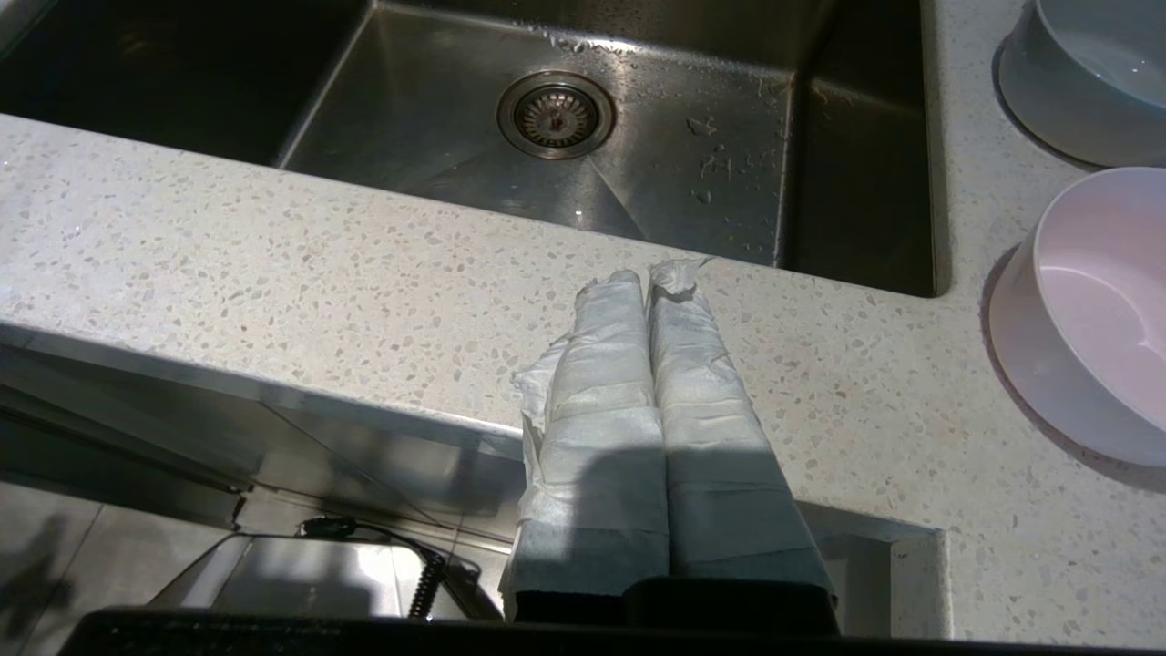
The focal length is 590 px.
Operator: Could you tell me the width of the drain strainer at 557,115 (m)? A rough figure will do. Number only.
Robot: 0.11
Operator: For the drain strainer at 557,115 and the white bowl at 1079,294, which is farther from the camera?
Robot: drain strainer
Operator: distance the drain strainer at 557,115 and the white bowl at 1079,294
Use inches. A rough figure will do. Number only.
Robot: 18
